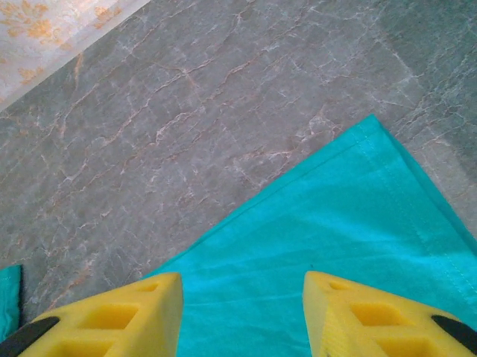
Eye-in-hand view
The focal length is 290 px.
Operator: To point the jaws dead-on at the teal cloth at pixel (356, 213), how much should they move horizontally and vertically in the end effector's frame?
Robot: 3.0 inches right / 1.3 inches down
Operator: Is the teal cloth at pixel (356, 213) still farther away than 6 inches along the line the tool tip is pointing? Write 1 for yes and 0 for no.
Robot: 0
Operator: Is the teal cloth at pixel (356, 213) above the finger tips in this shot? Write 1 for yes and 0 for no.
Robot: 1
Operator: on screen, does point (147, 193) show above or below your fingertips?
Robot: above
